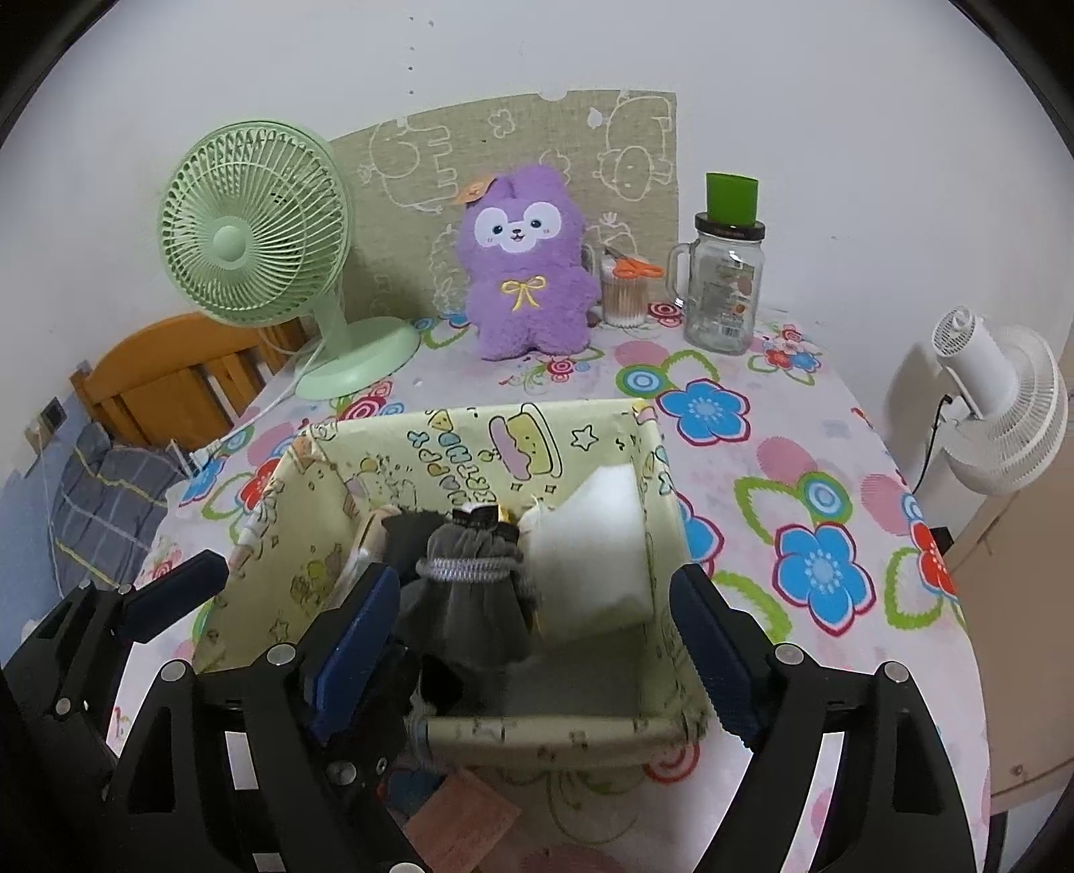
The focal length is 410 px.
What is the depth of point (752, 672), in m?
0.066
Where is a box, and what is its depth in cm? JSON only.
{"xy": [437, 458], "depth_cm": 21.9}
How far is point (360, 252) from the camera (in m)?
0.484
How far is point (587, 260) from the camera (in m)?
0.430
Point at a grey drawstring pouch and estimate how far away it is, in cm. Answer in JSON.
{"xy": [468, 608], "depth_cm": 14.3}
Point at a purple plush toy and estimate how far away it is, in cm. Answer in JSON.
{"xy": [531, 295], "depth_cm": 38.6}
